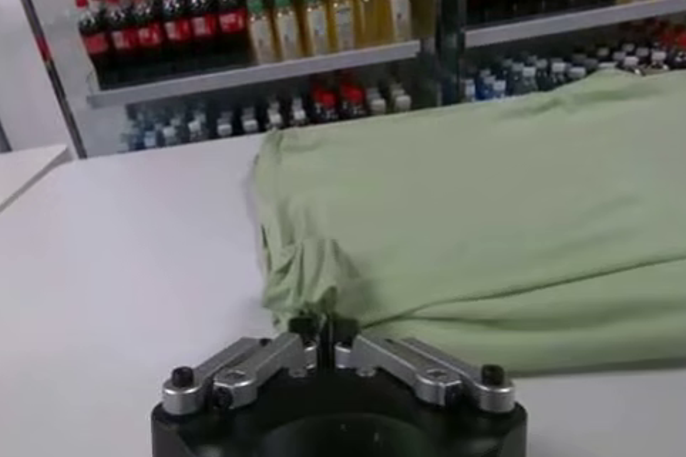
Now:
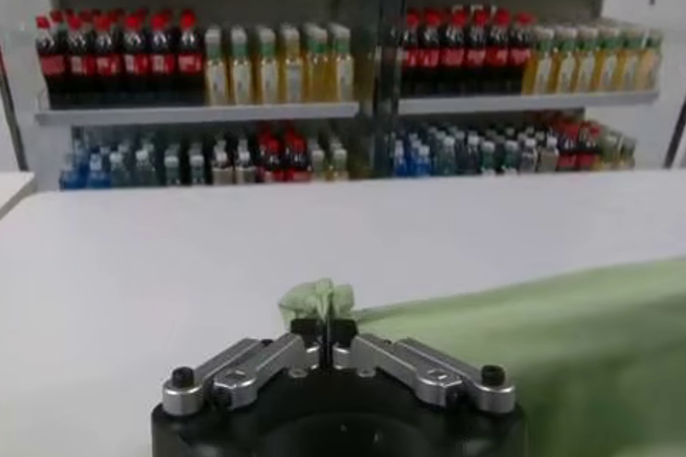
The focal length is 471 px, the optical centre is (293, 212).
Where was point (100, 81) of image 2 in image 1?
[143, 54]
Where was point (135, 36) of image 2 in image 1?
[173, 0]
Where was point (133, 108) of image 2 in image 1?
[179, 78]
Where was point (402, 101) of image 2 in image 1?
[469, 32]
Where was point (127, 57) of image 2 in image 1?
[167, 24]
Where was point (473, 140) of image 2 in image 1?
[558, 67]
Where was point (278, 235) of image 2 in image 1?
[325, 178]
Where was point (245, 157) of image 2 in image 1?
[300, 115]
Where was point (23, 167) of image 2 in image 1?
[80, 150]
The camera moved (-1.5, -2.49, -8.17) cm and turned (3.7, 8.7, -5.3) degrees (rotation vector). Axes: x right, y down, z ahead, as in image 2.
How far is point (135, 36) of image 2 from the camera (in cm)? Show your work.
Match in image 1: (173, 0)
Lens distortion: small
Without the rotation = (173, 0) rotated by (-3.7, -8.7, 5.3) degrees = (117, 13)
Parallax in y = 13 − 36 = -23 px
Pixels from centre = 13 − 212 = -199 px
Depth = (focal length × move down − pixels from centre × move ahead) ÷ parallax = (471 × (-2.49) − (-199) × (-8.17)) ÷ (-23) = (-1172.79 − 1625.83) ÷ (-23) = -2798.62 ÷ (-23) = 121.7 cm
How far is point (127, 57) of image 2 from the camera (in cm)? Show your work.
Match in image 1: (167, 24)
Lens distortion: small
Without the rotation = (167, 24) rotated by (-3.7, -8.7, 5.3) degrees = (108, 36)
Parallax in y = 36 − 57 = -21 px
Pixels from centre = 36 − 212 = -176 px
Depth = (focal length × move down − pixels from centre × move ahead) ÷ parallax = (471 × (-2.49) − (-176) × (-8.17)) ÷ (-21) = (-1172.79 − 1437.92) ÷ (-21) = -2610.71 ÷ (-21) = 124.3 cm
